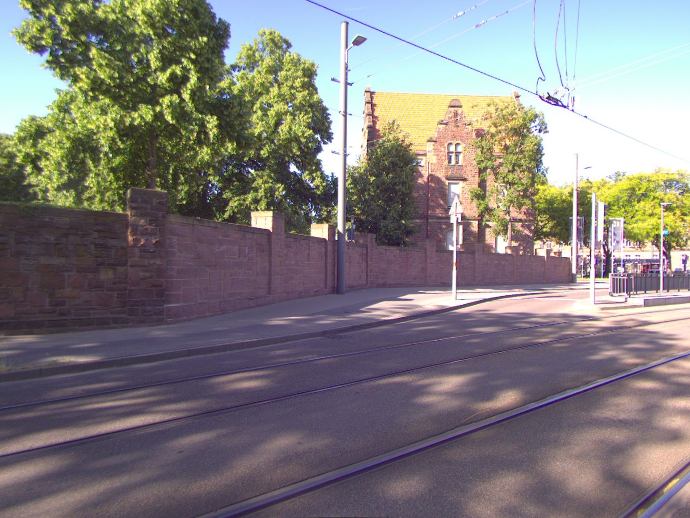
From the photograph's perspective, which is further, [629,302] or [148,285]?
[629,302]

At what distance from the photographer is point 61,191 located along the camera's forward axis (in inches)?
662

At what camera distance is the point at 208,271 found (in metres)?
10.4

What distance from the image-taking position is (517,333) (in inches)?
364

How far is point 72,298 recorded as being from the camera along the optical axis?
8.30 metres

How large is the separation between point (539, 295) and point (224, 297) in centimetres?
1506

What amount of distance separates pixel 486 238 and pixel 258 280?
3642cm

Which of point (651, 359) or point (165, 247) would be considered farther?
point (165, 247)

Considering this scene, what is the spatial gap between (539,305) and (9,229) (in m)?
14.9

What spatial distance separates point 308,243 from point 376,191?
456 inches

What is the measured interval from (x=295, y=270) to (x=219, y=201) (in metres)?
23.0

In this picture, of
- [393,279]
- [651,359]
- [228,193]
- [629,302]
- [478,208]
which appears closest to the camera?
[651,359]

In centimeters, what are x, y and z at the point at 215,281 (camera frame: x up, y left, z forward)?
(-55, 326, 1072)

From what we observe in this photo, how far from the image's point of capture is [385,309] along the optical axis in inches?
476

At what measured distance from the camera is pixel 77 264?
27.3 ft

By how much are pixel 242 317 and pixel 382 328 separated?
3.28 metres

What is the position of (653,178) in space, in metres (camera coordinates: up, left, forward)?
(8.58, -34.35, 47.38)

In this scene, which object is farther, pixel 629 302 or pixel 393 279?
pixel 393 279

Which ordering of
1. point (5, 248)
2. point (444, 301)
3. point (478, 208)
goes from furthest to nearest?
point (478, 208), point (444, 301), point (5, 248)

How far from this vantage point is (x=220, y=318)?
9.70 metres

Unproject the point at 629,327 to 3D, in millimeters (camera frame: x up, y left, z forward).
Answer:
(-1607, -6968, 10370)

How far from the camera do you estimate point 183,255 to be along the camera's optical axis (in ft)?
31.7

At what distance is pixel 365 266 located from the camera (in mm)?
21080
